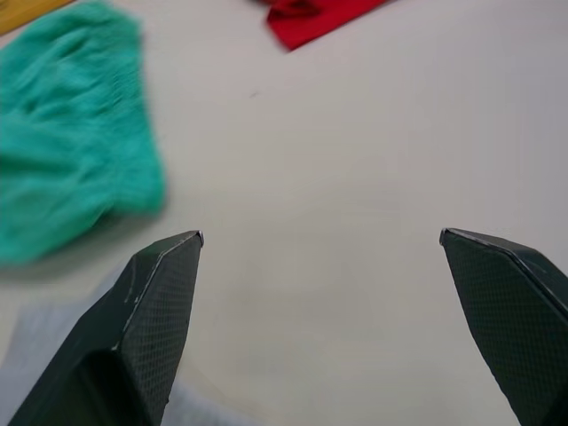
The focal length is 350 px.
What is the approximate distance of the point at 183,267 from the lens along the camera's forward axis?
0.084 m

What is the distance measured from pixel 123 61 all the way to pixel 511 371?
0.336 meters

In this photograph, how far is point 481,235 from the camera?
0.089 meters

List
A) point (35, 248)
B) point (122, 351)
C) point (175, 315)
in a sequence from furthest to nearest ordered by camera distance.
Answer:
point (35, 248)
point (175, 315)
point (122, 351)

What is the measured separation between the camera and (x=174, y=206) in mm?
216

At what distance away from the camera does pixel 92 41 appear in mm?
291

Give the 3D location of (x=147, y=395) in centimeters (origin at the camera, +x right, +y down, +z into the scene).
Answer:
(-2.5, 3.3, 6.3)

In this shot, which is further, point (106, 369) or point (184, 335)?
point (184, 335)

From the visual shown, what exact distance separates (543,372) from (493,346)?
0.015 m

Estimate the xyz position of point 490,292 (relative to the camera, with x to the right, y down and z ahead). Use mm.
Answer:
(47, 18, 78)

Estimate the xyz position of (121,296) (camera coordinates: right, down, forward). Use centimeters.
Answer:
(-3.0, 1.6, 6.4)

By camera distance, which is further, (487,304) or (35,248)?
(35,248)

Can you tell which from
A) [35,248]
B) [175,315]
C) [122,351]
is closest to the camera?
[122,351]

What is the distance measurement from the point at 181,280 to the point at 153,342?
1.9 cm

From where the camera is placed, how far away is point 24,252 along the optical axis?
0.686 ft

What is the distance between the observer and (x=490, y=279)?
0.256ft

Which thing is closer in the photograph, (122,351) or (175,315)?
(122,351)

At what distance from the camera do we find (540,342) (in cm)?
6.3

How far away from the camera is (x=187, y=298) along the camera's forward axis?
0.089 meters

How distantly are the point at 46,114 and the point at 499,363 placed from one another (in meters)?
0.298

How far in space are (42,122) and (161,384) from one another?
246 mm

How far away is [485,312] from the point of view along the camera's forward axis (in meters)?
0.081
